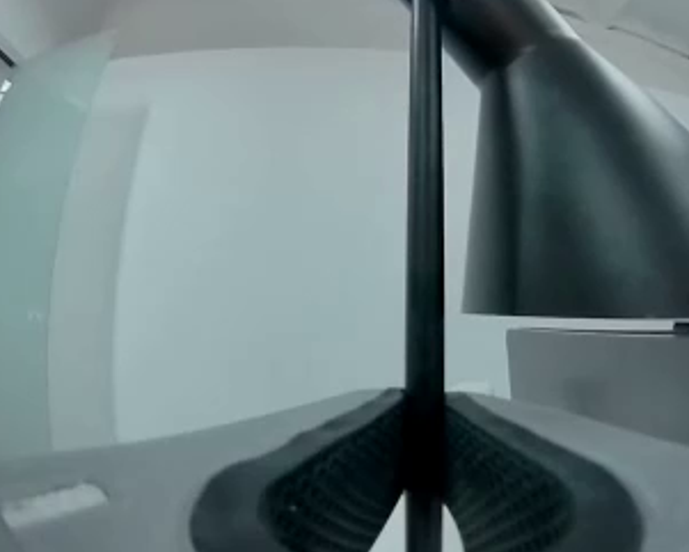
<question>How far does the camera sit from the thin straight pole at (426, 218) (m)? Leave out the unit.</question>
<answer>0.110</answer>
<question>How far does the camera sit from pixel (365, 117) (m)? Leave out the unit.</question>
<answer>1.656</answer>
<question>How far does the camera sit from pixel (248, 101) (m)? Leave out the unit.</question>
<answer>1.699</answer>
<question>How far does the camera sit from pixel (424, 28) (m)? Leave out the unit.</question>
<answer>0.111</answer>
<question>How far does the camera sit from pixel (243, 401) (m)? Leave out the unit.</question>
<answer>1.514</answer>
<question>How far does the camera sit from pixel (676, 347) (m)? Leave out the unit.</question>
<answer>0.235</answer>
